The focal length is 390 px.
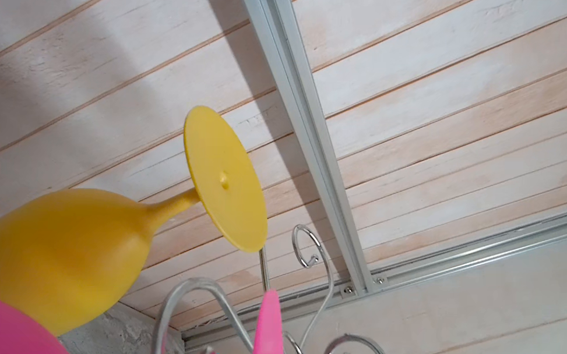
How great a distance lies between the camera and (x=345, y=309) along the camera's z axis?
76.8 centimetres

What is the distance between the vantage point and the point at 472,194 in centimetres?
63.1

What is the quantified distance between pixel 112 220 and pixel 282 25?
0.558 feet

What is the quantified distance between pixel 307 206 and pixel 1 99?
382mm

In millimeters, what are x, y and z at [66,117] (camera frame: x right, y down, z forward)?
(-201, -50, 347)

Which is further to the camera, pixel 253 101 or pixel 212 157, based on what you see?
pixel 253 101

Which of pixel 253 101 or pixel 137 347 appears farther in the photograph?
pixel 137 347

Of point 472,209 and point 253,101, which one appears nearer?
point 253,101

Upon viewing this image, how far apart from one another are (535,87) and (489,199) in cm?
21.8

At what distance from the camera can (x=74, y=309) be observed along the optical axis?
207 mm

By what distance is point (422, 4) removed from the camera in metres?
0.365

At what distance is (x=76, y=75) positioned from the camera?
12.60 inches

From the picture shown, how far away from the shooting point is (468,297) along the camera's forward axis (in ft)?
2.380

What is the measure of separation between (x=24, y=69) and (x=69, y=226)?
17.3 cm

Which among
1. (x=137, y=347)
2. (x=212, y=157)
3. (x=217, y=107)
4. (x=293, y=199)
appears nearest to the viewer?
(x=212, y=157)

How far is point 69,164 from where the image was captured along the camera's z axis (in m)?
0.388

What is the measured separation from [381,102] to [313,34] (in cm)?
12.5

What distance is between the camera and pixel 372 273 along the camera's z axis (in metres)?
0.756

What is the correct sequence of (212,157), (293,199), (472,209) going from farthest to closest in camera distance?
1. (472,209)
2. (293,199)
3. (212,157)

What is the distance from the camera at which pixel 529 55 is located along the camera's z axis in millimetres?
443

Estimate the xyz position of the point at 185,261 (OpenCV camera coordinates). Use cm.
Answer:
(-15.4, 12.4, 59.3)

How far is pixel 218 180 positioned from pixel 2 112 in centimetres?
25.7

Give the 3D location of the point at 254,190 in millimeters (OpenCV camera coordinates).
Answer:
(-18, 8, 225)
